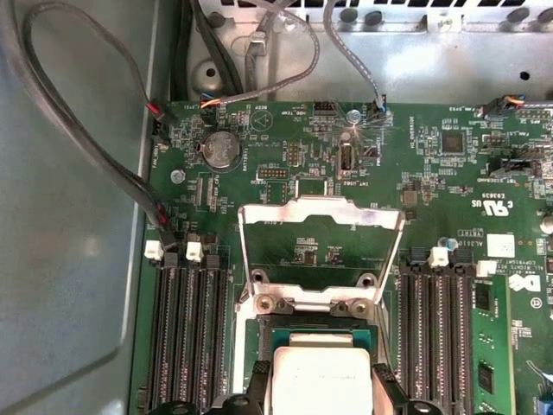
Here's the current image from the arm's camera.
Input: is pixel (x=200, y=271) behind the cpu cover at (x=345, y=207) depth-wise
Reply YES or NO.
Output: YES
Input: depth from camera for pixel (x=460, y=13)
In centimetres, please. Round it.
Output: The camera is 20 cm from pixel (x=460, y=13).
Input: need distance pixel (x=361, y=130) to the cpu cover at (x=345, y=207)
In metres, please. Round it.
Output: The distance is about 0.08 m.
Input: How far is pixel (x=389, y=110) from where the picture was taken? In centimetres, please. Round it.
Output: The camera is 19 cm from pixel (x=389, y=110).
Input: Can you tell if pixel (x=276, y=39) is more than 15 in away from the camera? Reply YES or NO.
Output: NO
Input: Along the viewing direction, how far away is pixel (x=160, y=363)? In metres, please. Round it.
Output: It's 0.17 m away.
